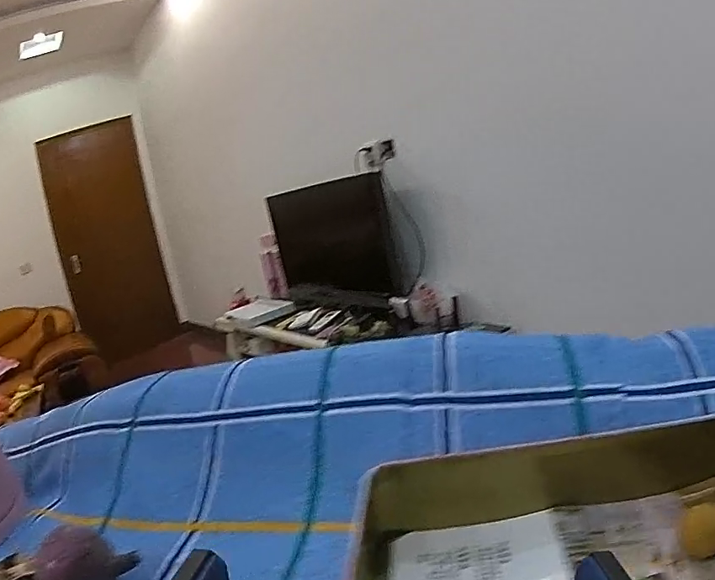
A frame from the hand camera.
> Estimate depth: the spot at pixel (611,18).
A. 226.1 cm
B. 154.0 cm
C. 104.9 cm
C. 104.9 cm
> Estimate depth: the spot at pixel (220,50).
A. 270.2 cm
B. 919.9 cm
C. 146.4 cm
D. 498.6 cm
A. 270.2 cm
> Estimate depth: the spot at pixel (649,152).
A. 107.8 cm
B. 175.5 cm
A. 107.8 cm
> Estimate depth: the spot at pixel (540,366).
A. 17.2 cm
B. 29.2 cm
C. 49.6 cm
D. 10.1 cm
B. 29.2 cm
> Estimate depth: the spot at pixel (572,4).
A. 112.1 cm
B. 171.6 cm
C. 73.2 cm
A. 112.1 cm
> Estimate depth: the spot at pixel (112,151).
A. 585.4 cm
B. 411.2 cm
B. 411.2 cm
